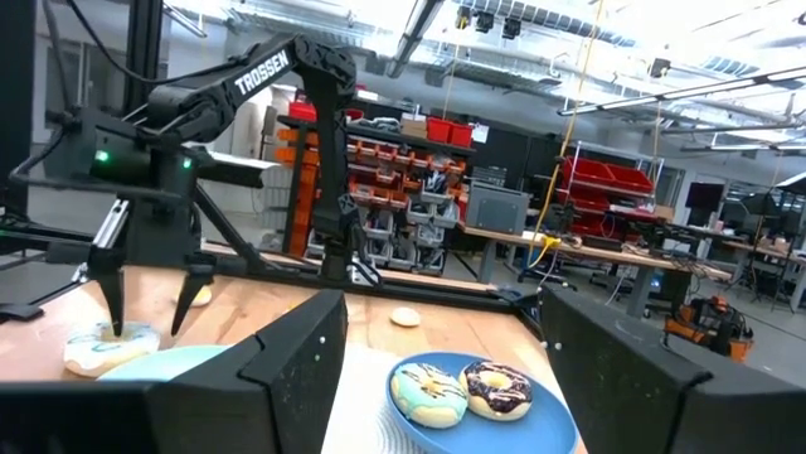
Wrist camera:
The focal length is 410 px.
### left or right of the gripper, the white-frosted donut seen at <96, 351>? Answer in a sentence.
Aligning the TCP with the white-frosted donut seen at <96, 351> requires a shift to the left.

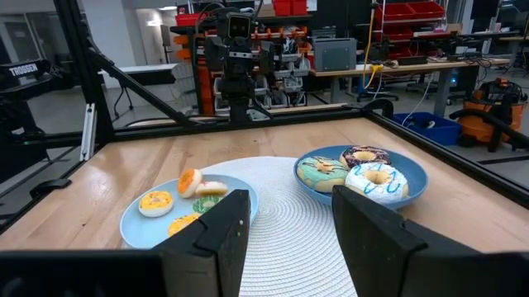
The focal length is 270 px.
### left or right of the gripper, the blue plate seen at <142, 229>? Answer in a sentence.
Aligning the TCP with the blue plate seen at <142, 229> requires a shift to the left.

